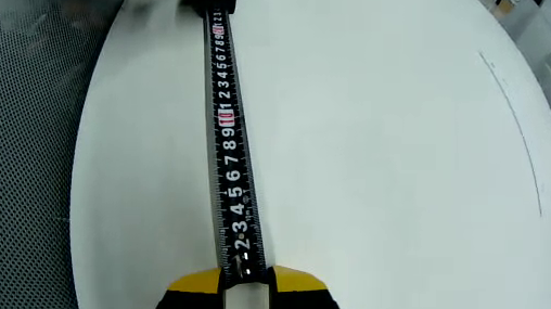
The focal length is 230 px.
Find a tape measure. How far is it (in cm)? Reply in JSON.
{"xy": [234, 201], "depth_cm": 12.6}
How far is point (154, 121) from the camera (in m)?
0.165
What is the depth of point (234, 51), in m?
0.188
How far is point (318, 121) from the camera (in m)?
0.161
